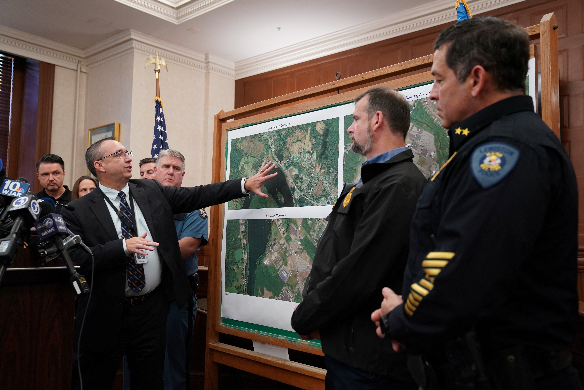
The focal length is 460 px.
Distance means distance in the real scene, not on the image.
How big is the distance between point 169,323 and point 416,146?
1.84m

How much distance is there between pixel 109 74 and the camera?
20.0 ft

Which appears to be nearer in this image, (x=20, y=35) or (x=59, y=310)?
(x=59, y=310)

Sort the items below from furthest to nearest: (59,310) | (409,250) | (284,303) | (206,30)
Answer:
(206,30) → (284,303) → (59,310) → (409,250)

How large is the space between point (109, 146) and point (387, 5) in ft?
11.8

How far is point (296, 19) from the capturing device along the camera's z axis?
210 inches

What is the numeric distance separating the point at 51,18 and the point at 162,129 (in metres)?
2.09

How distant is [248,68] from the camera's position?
655 centimetres

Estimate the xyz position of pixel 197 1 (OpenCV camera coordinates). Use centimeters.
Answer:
(-108, -220, 520)

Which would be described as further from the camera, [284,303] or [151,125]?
[151,125]

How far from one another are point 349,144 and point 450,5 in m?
3.28

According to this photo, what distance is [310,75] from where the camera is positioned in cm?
590

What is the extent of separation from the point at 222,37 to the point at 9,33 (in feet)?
8.61

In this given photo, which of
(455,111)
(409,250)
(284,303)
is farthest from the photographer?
(284,303)

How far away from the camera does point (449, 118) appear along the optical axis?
3.51 feet

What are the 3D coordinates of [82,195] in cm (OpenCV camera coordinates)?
(-132, 1, 288)

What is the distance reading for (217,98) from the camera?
258 inches

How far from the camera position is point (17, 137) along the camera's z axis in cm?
604

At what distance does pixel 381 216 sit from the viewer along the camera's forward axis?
4.54 feet

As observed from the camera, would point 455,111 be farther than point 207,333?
No

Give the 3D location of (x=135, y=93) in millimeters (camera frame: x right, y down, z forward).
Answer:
(-1999, -1297, 5809)

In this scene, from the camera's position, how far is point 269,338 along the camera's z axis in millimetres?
2438

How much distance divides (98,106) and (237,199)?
434 centimetres
